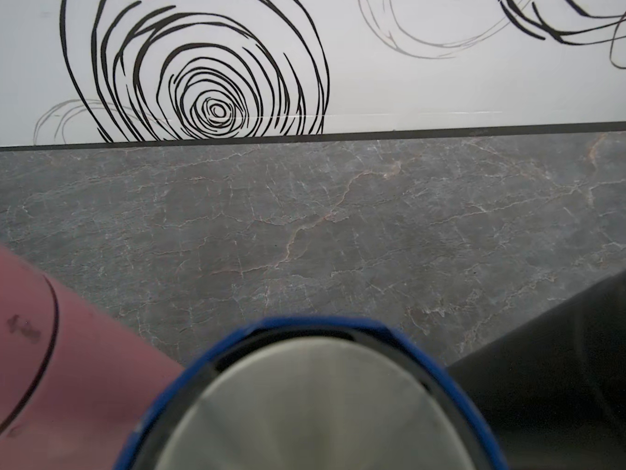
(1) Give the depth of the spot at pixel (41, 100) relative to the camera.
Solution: Around 387mm.
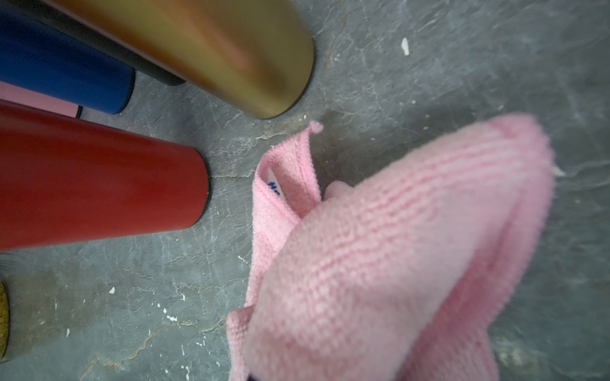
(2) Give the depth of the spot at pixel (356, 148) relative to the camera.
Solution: Around 122mm.
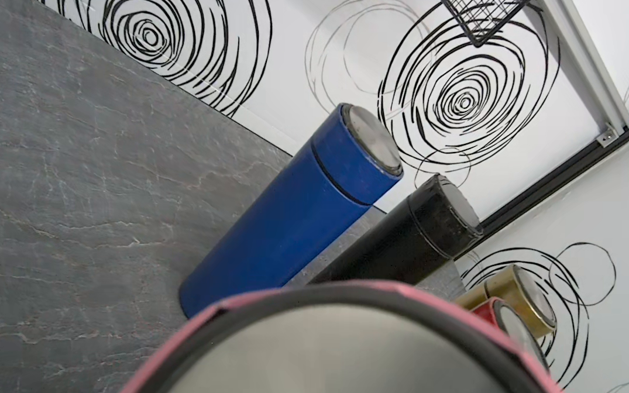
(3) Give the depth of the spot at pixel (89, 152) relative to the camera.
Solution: Around 393mm.
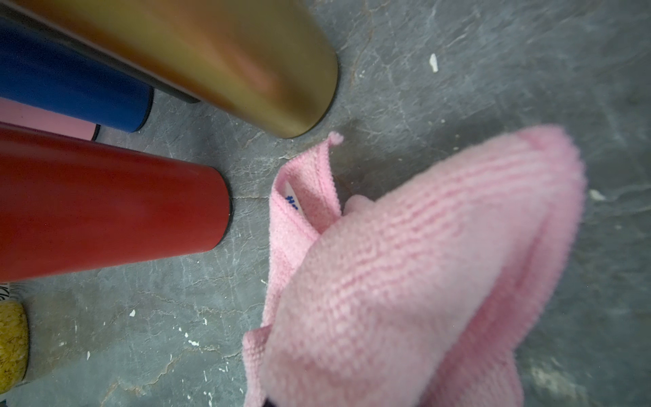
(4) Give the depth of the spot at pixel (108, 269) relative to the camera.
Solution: Around 261mm.
